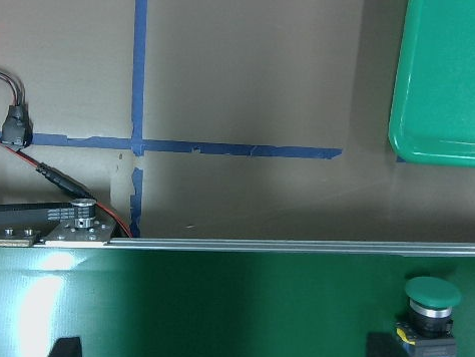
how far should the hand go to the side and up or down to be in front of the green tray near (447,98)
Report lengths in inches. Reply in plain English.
The lateral and vertical move bringing the gripper in line with the green tray near (447,98) is 8.7 in to the right and 3.9 in up.
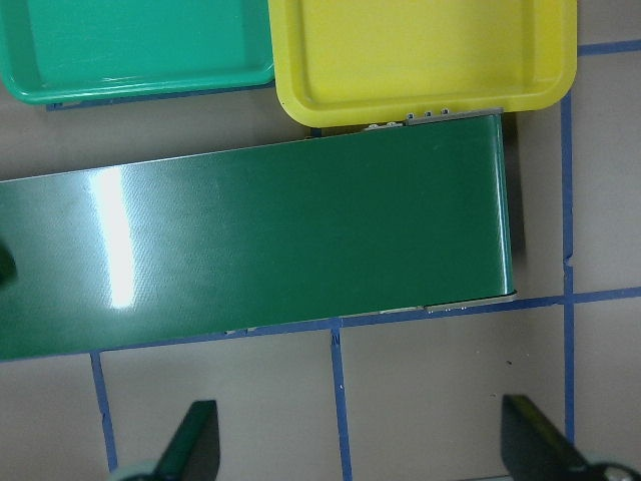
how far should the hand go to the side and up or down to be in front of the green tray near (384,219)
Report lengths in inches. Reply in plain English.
The lateral and vertical move bringing the gripper in line with the green tray near (384,219) is 1.5 in to the right and 1.9 in up.
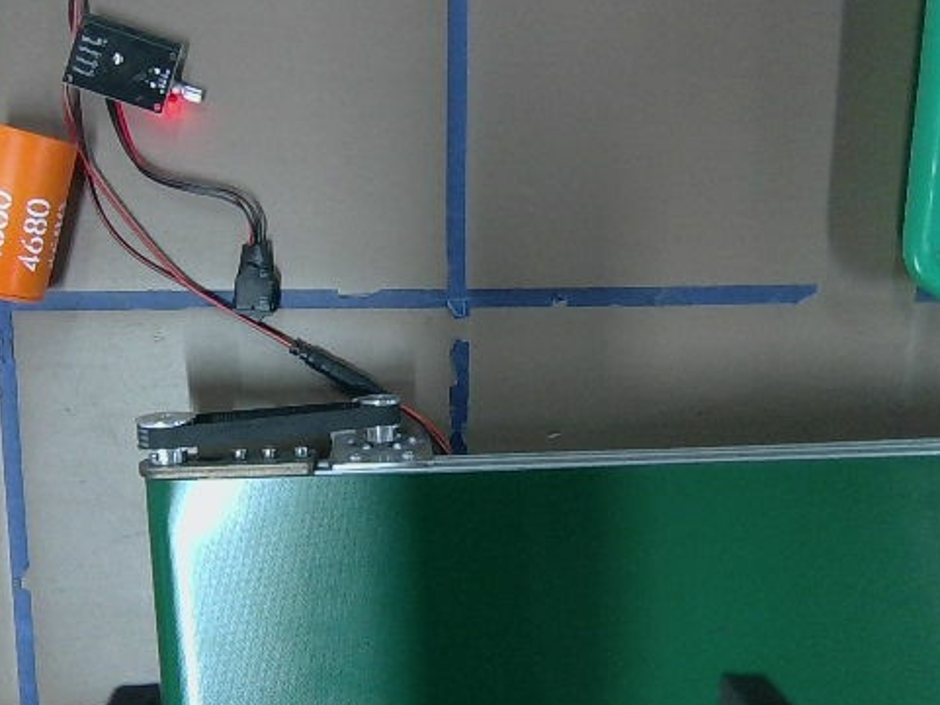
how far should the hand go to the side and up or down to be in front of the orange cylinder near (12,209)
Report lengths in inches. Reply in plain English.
The lateral and vertical move bringing the gripper in line with the orange cylinder near (12,209) is 7.1 in to the left and 4.1 in up.
